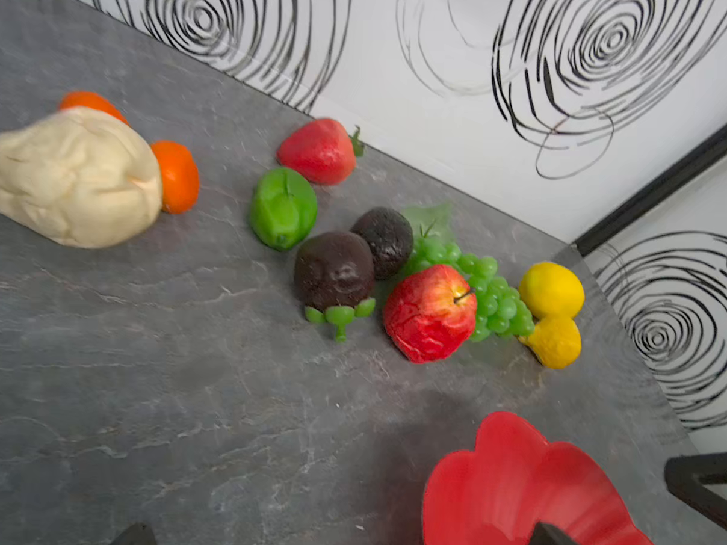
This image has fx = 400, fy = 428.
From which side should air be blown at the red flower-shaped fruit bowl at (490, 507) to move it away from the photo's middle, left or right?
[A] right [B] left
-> [B] left
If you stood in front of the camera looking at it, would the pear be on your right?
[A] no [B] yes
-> [A] no
